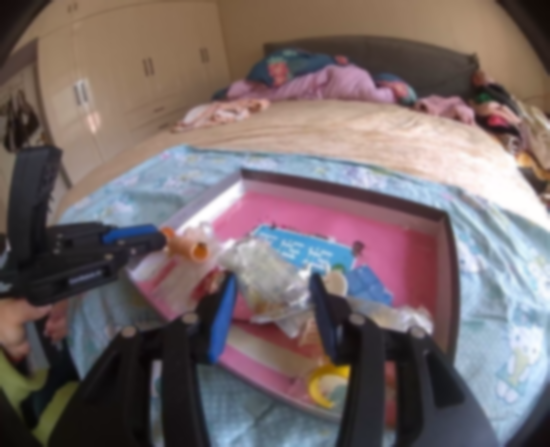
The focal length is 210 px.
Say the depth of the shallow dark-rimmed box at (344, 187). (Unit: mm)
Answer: About 248 millimetres
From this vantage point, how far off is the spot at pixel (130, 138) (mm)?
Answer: About 1641 millimetres
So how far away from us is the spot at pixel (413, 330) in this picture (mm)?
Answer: About 63 millimetres
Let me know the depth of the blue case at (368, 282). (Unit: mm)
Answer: About 150 millimetres
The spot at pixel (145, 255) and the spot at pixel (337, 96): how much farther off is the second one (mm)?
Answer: About 932 millimetres
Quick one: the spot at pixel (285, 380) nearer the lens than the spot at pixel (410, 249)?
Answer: Yes
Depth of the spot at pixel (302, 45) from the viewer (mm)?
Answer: About 1501 millimetres
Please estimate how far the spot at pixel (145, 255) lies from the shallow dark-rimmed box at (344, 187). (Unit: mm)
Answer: About 251 millimetres
